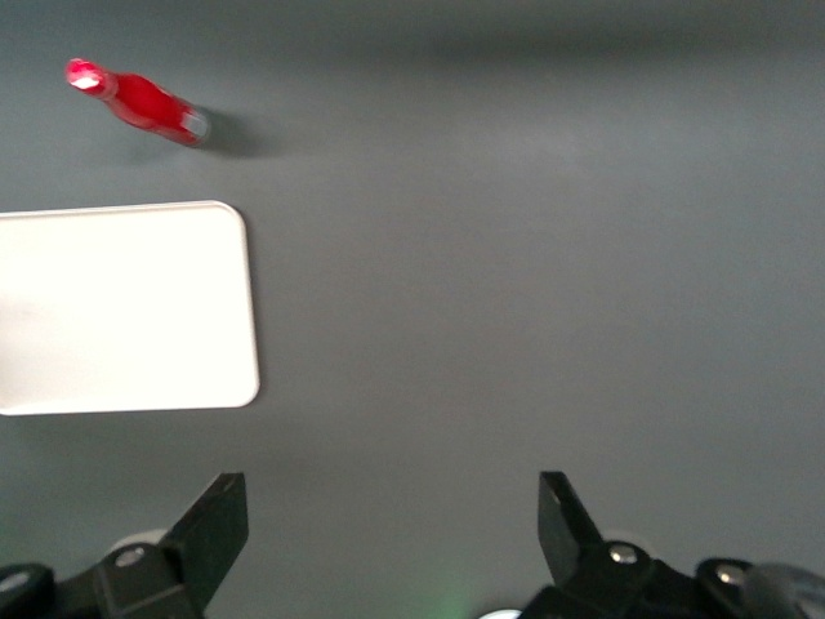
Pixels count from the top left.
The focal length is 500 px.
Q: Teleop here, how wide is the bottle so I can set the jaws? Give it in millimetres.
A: My estimate is 49 millimeters.
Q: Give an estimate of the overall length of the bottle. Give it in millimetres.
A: Somewhere around 170 millimeters.
